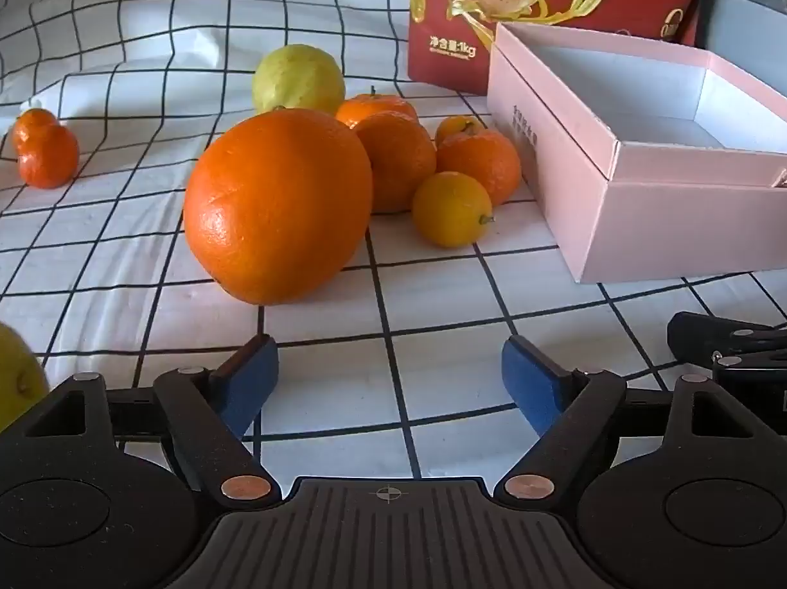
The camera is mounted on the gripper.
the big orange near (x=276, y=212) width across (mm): 75
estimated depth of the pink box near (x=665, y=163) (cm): 15.6
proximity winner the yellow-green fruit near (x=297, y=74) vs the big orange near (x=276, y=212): big orange
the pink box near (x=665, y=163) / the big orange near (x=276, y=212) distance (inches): 5.5
